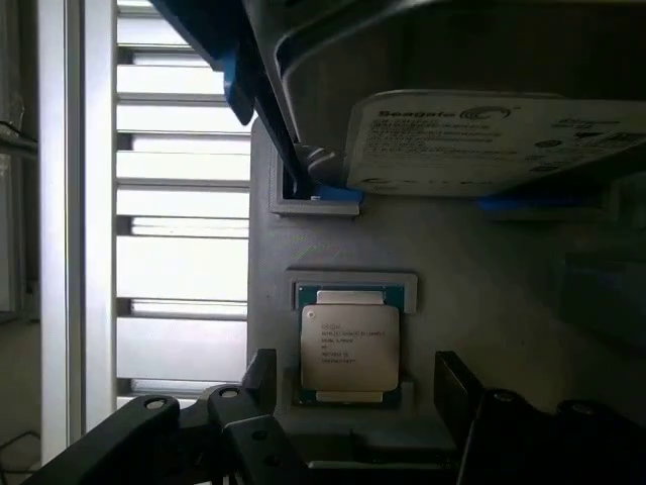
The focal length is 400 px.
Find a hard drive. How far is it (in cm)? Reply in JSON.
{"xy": [485, 140], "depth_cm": 8.4}
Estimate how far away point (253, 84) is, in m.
0.060
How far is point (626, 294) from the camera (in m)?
0.140
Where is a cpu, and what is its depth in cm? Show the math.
Location: (348, 347)
Edges: (350, 290), (350, 403)
Size in pixels = 403 − 290 = 113 px
Physical size ≈ 4.9 cm
Distance from the camera = focal length × physical size / size in pixels = 400 × 4.9 / 113 = 17.3 cm
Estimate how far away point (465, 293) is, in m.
0.180
